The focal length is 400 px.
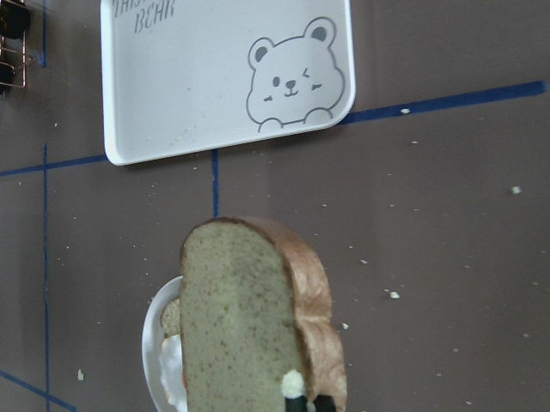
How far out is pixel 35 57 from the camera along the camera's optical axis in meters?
0.71

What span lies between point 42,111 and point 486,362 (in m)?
0.75

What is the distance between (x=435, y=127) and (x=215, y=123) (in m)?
0.24

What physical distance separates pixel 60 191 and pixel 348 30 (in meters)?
0.53

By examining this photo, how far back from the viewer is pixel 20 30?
0.72 meters

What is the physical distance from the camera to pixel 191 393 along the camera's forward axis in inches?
8.04

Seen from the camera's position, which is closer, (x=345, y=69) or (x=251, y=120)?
(x=345, y=69)

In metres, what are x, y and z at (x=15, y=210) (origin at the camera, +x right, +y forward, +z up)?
(-0.495, 0.752, -0.012)

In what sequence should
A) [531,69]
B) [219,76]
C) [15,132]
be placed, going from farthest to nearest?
[15,132], [219,76], [531,69]

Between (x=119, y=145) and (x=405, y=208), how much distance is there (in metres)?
0.41

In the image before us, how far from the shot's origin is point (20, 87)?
74.5 centimetres

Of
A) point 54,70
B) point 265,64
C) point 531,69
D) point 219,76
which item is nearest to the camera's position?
point 531,69

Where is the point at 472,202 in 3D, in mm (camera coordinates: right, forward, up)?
(153, 311, 2)

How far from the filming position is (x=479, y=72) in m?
0.31

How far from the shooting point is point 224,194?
0.46 m

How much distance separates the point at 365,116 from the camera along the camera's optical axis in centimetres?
36.0

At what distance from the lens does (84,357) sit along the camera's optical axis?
24.29 inches

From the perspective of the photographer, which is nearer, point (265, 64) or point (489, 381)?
point (489, 381)

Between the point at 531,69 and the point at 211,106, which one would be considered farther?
the point at 211,106

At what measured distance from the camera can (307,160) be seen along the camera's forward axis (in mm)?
395

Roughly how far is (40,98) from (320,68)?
0.56 m

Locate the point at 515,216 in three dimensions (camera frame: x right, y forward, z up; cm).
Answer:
(17.7, 29.4, -0.9)

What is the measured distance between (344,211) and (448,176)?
9.6cm
